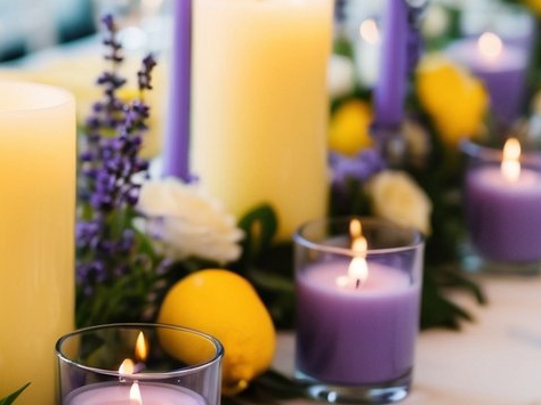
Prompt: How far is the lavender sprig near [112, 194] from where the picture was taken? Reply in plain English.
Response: Along the camera's viewing axis, the lavender sprig near [112, 194] is 118.3 cm out.

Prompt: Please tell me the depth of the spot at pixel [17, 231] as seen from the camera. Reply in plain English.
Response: The spot at pixel [17, 231] appears at a camera distance of 104.8 cm.

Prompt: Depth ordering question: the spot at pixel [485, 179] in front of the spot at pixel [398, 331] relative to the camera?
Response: no

